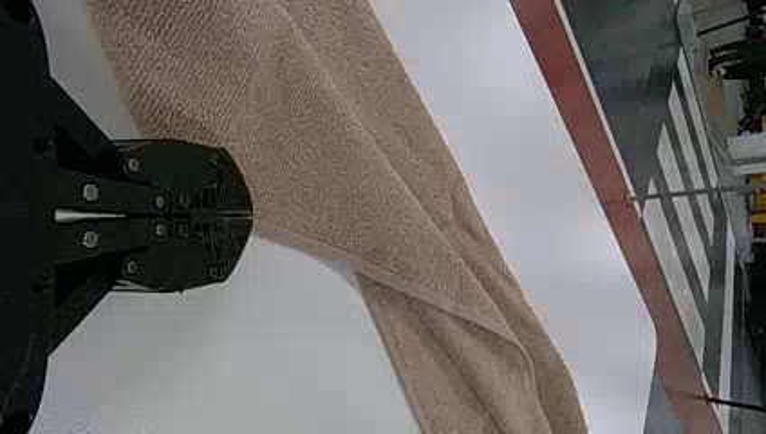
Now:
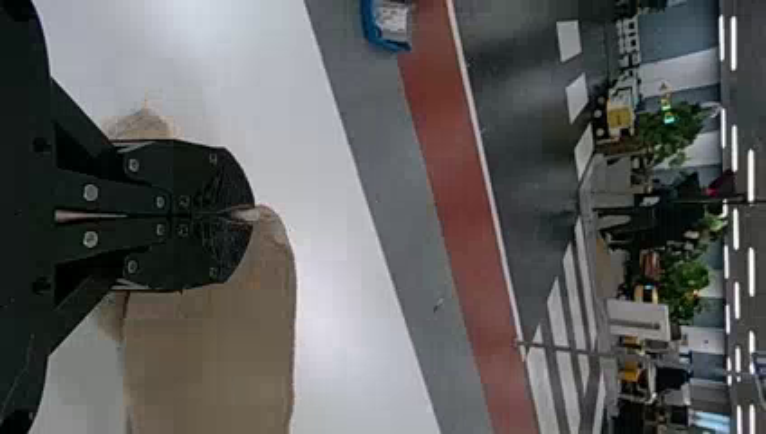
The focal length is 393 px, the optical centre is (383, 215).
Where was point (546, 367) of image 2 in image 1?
[665, 220]
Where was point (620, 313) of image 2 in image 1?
[744, 151]
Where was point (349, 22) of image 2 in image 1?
out of view
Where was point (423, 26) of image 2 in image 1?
out of view
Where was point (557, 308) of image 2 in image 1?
[669, 157]
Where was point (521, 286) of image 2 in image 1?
[625, 140]
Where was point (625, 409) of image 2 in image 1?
[759, 254]
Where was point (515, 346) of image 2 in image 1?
[629, 203]
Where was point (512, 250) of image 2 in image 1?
[608, 101]
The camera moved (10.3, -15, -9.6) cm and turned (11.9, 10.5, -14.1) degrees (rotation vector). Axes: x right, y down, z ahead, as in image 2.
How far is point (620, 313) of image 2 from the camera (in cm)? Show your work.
Match in image 1: (744, 151)
Lens distortion: small
With the camera's turn undone = (744, 151) rotated by (-11.9, -10.5, 14.1) degrees = (627, 306)
Shift in x = 627 - 620 = 7 px, too small to triangulate
Depth ≈ 658.6 cm
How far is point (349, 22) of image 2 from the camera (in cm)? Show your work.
Match in image 1: out of view, so can't triangulate
Depth ≈ 181.5 cm
